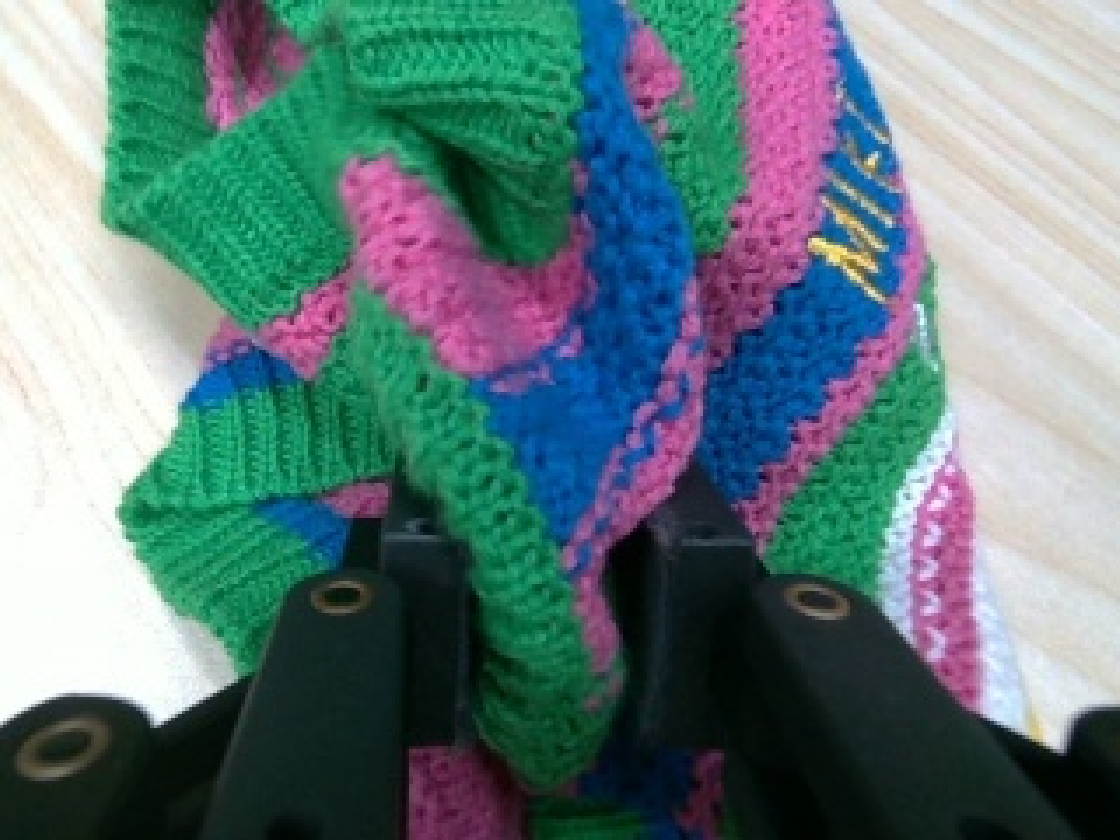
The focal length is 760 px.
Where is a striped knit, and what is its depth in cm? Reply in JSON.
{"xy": [537, 222], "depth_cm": 8.1}
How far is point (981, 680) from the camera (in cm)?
8.9
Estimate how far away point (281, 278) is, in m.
0.09
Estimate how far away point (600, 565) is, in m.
0.08
